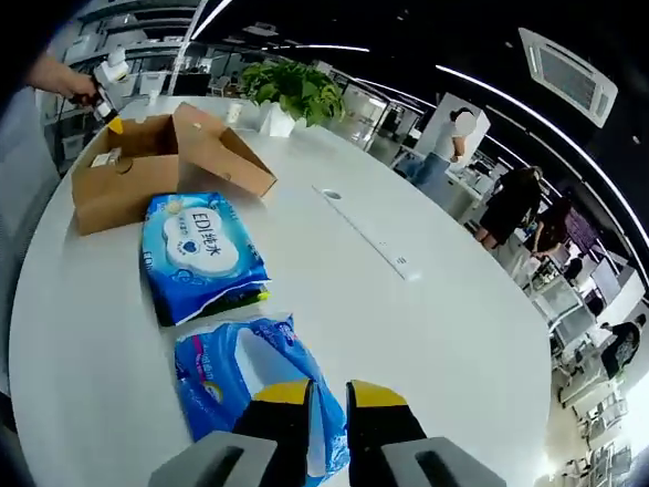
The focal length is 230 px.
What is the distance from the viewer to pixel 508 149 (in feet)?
14.45

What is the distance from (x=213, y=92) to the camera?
4158mm

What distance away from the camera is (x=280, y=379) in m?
0.12

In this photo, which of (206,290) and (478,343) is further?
(478,343)

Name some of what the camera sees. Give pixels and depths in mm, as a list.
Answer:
- blue soft pack [243, 373]: 118 mm

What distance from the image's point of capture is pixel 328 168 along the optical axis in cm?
66.8

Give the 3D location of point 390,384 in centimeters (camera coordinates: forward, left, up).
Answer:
(20.4, -6.9, -14.5)

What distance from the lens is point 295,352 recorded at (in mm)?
138

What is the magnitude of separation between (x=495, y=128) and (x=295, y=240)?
6.70m

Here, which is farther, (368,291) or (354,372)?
(368,291)

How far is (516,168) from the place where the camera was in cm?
183.4

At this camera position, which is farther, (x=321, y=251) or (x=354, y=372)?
(x=321, y=251)

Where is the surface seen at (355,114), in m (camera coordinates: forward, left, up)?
(5.885, -0.843, 3.685)

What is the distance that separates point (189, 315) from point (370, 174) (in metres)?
0.77

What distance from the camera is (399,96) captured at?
5.30 m

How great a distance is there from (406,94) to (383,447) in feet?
22.78

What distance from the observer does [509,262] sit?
1993mm

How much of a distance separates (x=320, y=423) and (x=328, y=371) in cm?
9.3
